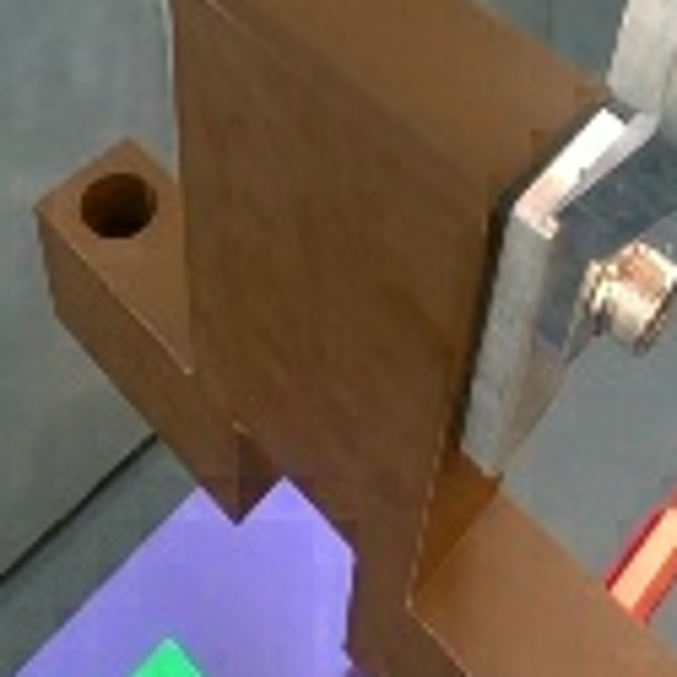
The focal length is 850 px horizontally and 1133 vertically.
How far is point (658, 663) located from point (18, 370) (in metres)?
0.35

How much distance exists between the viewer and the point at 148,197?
23.4cm

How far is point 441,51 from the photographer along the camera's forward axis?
5.22 inches

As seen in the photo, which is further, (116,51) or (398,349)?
(116,51)

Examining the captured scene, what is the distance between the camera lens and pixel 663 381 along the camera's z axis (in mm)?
510

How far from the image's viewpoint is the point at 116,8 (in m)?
0.47

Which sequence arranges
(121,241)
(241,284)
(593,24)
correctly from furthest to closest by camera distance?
(593,24) → (121,241) → (241,284)

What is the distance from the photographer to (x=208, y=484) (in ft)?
0.70

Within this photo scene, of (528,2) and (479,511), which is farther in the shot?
(528,2)

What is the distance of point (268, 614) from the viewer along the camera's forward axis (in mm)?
361

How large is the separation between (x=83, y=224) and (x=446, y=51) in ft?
0.40

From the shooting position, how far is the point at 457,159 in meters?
0.12

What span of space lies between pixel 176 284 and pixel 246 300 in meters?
0.05

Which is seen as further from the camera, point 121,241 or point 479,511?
point 121,241

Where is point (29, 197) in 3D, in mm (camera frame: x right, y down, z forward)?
(-159, -54, 436)

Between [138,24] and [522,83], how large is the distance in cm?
38.5

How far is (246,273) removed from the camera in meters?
0.16

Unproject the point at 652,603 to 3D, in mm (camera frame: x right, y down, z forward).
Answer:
(154, 98, 415)

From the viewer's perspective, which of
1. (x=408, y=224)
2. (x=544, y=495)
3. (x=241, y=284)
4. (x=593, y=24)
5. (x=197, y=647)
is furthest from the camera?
(x=593, y=24)

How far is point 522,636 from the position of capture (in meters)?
0.17

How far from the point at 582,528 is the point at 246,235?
342 mm

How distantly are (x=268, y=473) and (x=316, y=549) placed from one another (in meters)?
0.17

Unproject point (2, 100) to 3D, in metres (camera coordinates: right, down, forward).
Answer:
(-0.170, -0.090, 0.430)
